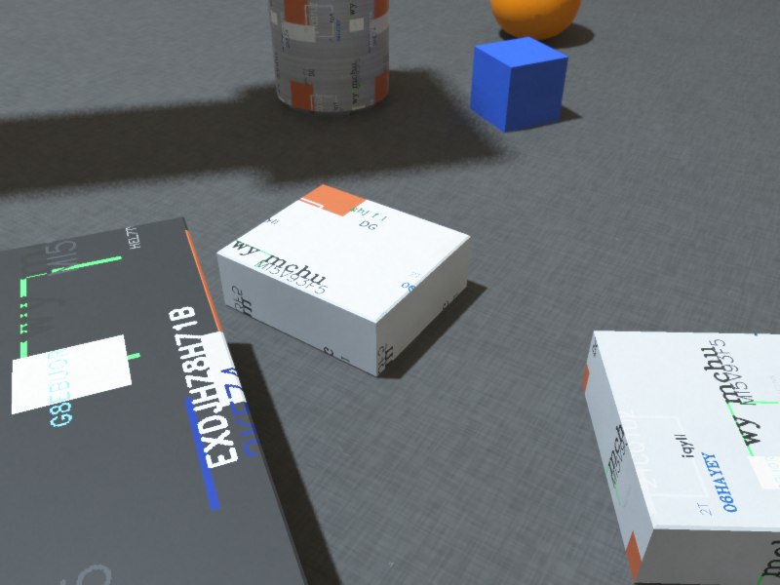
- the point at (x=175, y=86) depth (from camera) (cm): 53.8
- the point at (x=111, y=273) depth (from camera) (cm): 24.3
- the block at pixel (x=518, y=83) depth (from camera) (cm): 45.9
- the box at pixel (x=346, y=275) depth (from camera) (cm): 29.9
